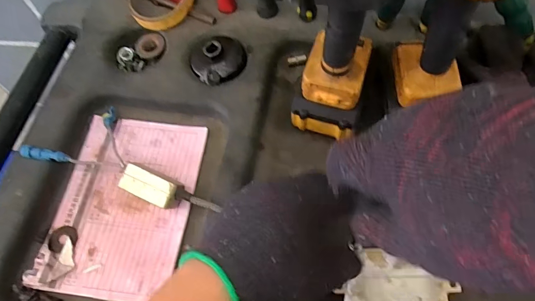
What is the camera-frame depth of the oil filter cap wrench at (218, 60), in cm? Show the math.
Opposite edges: (189, 60), (247, 60)
Actual size across the view ~ 7.3 cm
Apparent size = 247 - 189 = 58 px
Focal length ~ 380 px
Distance = focal length * actual size / apparent size = 380 * 7.3 / 58 = 47.8 cm
